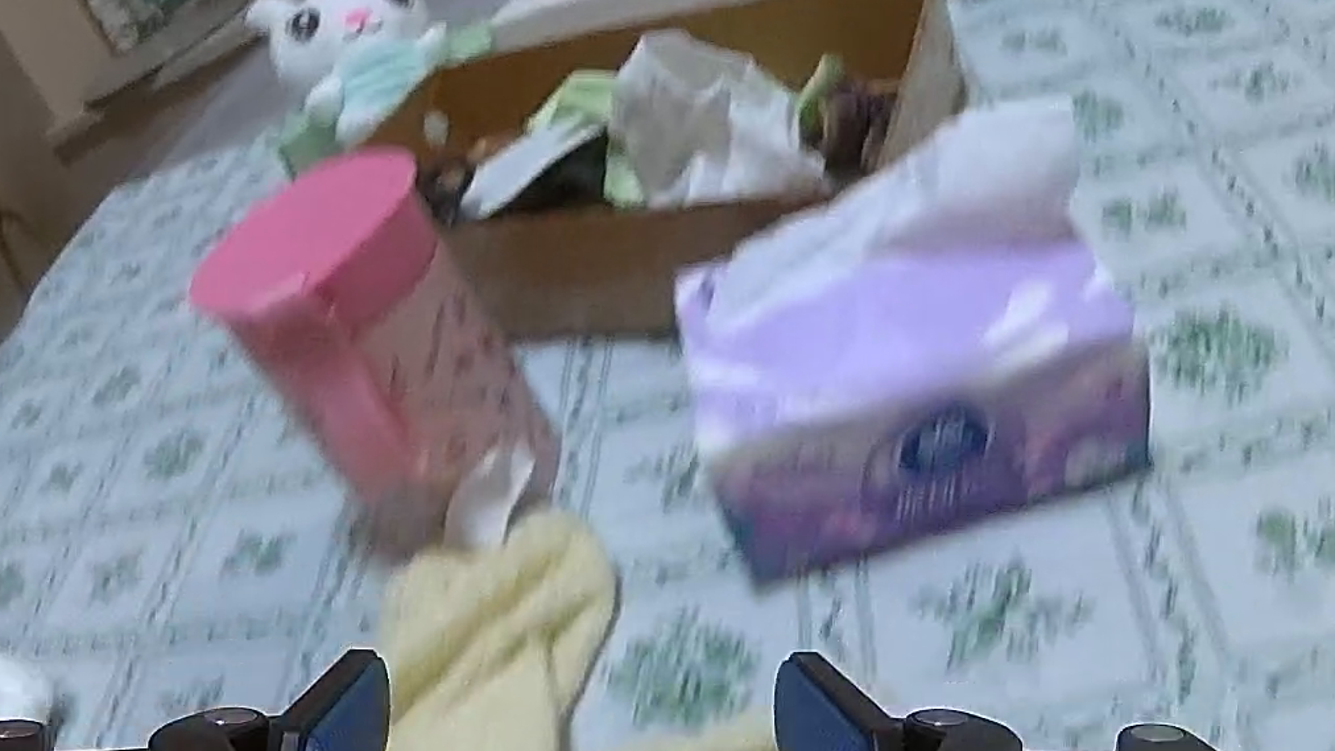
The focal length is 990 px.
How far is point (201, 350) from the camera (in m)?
0.603
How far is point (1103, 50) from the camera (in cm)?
44.8
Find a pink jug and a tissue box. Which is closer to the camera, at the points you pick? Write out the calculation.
Pink jug: pixel (338, 288), depth: about 30.4 cm
Tissue box: pixel (925, 395), depth: about 26.1 cm
Comparison: 26.1 < 30.4
Closer to the camera: tissue box
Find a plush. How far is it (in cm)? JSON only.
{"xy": [360, 37], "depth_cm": 65.3}
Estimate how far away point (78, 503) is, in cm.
52.9
